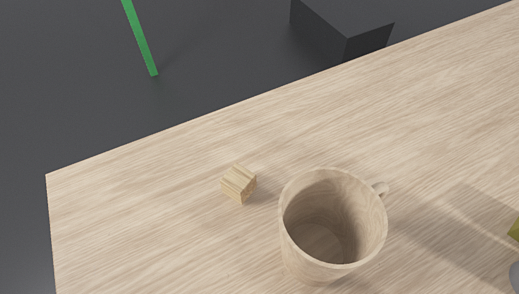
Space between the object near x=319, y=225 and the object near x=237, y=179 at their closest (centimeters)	6.0
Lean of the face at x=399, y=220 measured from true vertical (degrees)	90
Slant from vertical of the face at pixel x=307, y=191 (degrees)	4
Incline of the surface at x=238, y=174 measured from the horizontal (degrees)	0
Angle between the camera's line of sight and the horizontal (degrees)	53
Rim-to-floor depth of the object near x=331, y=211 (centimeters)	10.3
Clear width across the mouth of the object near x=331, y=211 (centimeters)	8.0
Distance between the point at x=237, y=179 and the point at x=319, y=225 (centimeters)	10.7
